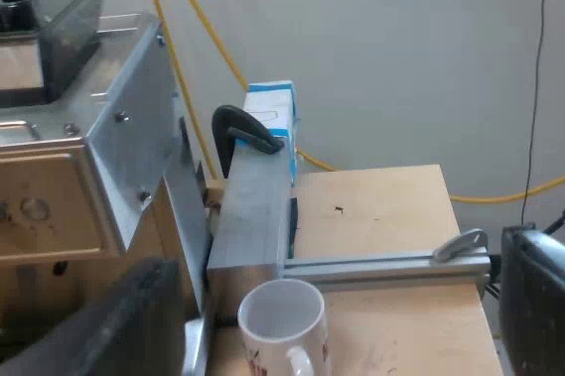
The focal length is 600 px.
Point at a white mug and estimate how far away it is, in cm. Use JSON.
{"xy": [286, 320], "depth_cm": 60.8}
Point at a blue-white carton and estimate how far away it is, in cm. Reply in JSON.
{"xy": [269, 113], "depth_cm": 92.3}
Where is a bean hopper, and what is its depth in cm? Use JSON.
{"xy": [55, 19], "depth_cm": 44.1}
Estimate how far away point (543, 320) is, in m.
0.094
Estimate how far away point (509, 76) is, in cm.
126.5
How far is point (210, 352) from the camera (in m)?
0.649
